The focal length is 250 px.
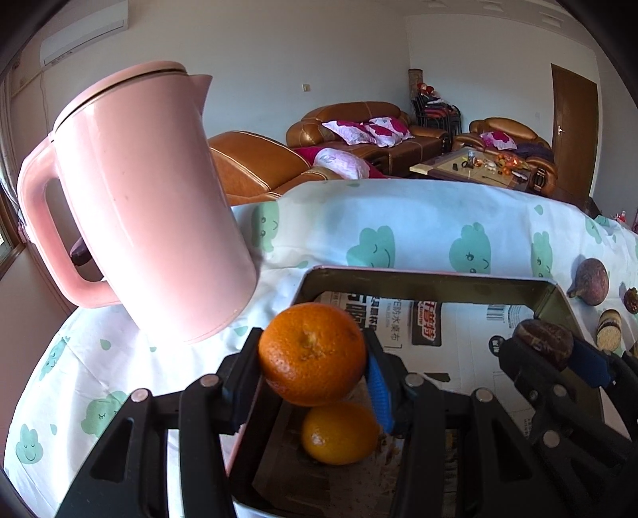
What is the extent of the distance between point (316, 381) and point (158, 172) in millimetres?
146

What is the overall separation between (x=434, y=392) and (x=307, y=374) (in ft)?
0.152

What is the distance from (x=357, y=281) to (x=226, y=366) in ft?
0.361

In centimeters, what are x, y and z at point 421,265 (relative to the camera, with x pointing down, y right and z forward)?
(-0.7, 9.9, 20.8)

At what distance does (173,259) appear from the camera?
15.1cm

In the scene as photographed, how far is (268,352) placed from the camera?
0.091 m

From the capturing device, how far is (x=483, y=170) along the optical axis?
131.4cm

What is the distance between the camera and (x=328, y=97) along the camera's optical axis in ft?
7.590

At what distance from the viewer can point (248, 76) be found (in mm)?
1677

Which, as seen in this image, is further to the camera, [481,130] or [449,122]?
[449,122]

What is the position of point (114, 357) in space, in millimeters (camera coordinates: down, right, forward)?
(82, -190, 166)

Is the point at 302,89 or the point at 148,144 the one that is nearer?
the point at 148,144

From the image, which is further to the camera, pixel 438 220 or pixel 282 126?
pixel 282 126

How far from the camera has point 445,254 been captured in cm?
20.1

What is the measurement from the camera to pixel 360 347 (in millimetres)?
94

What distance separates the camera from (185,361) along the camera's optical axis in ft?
0.556

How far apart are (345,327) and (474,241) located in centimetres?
17.2
